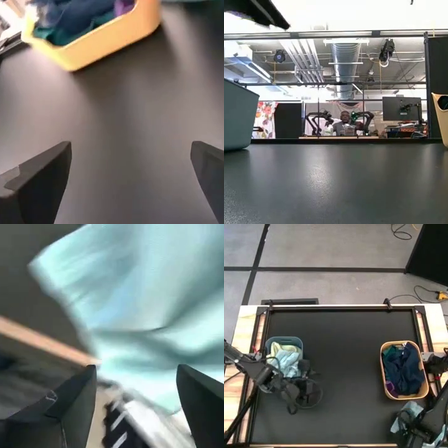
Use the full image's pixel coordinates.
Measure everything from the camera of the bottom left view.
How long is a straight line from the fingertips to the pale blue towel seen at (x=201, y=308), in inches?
Around 3.7 inches
